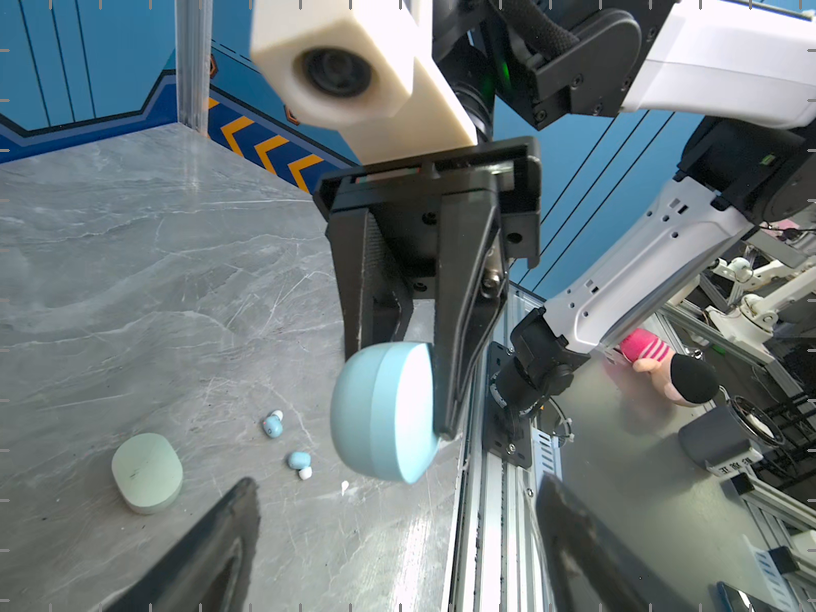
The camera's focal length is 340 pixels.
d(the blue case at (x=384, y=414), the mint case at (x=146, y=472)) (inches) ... 11
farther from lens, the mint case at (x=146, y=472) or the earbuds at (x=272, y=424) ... earbuds
